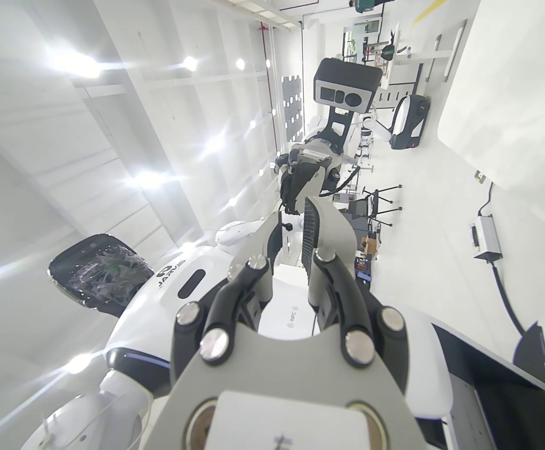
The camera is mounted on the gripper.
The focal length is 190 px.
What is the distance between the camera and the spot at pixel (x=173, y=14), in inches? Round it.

137

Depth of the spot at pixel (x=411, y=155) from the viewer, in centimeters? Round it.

298

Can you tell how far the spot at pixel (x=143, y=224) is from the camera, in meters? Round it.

3.64

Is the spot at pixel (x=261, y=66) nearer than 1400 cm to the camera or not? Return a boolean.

true

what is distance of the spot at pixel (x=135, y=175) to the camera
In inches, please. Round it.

134

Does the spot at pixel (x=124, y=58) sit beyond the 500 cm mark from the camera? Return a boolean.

false

